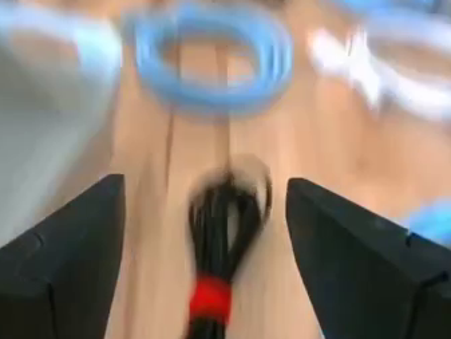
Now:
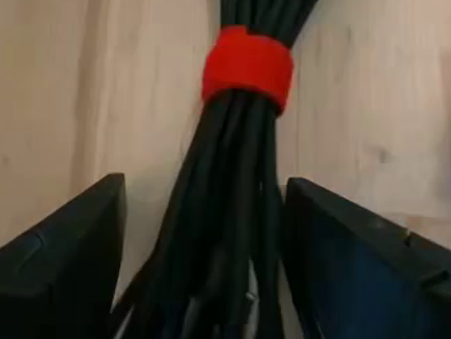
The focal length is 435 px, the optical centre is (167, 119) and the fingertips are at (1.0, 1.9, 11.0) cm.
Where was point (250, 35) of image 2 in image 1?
[209, 276]
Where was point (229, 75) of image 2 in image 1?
[203, 300]
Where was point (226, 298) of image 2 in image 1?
out of view
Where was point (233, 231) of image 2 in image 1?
out of view
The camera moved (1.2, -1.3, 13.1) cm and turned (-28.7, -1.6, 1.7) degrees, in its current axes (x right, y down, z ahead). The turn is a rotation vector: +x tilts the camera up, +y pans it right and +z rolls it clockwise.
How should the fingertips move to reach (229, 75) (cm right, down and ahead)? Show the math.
Same point in image 1: (203, 300)
Lens distortion: small, but there's too little parallax to triangulate reliably
Depth ≈ 10.1 cm
Right of the camera = (x - centre x) · depth / focal length = (229 - 167) · 10.1 / 435 = 1.4 cm
Down from the camera = (y - centre y) · depth / focal length = (75 - 119) · 10.1 / 435 = -1.0 cm
Offset = (right, down, depth) - fingertips = (1.4, -1.0, 10.1) - (1.0, 1.9, 11.0) = (0.4, -2.9, -0.9) cm
If I closed now, would that point be between the fingertips? no
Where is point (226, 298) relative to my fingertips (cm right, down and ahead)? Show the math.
Same point in image 1: out of view, so can't triangulate
Depth ≈ 9.2 cm
Right of the camera = (x - centre x) · depth / focal length = (226 - 167) · 9.2 / 435 = 1.2 cm
Down from the camera = (y - centre y) · depth / focal length = (298 - 119) · 9.2 / 435 = 3.8 cm
Offset = (right, down, depth) - fingertips = (1.2, 3.8, 9.2) - (1.0, 1.9, 11.0) = (0.2, 1.9, -1.8) cm
If I closed now, would that point be between the fingertips? maybe
